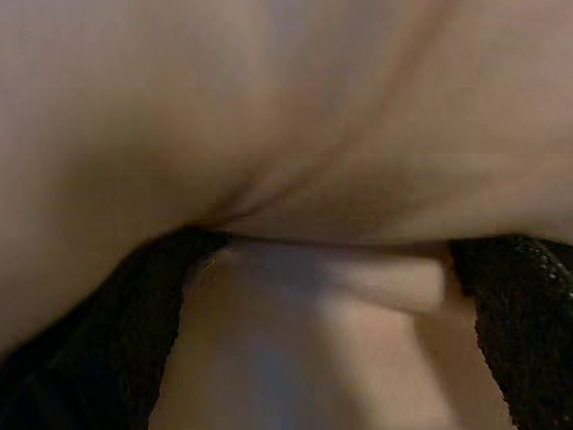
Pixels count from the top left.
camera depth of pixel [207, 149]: 5.9cm
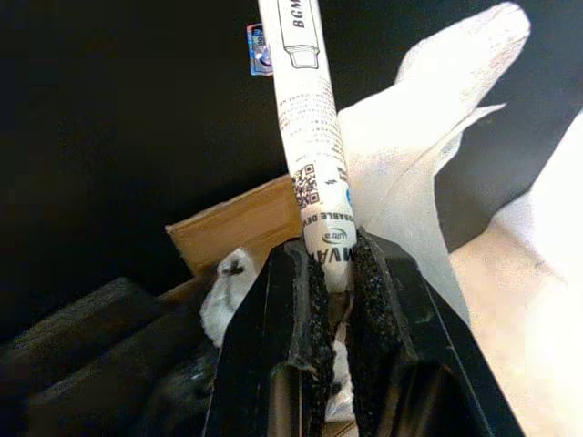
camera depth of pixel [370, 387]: 6.9cm
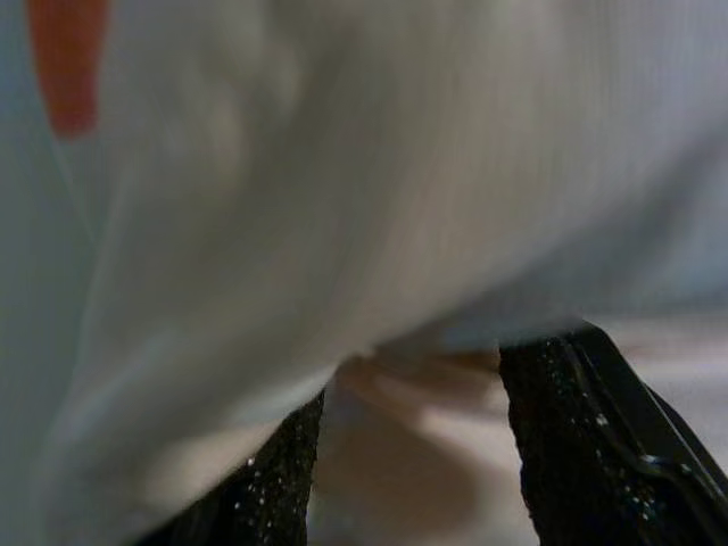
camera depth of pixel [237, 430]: 6.8cm
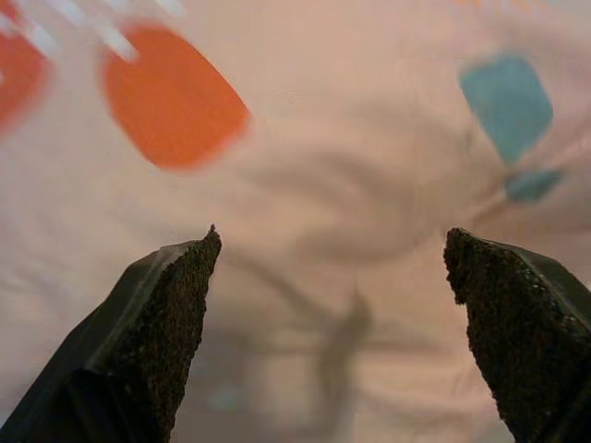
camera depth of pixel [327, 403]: 18.8cm
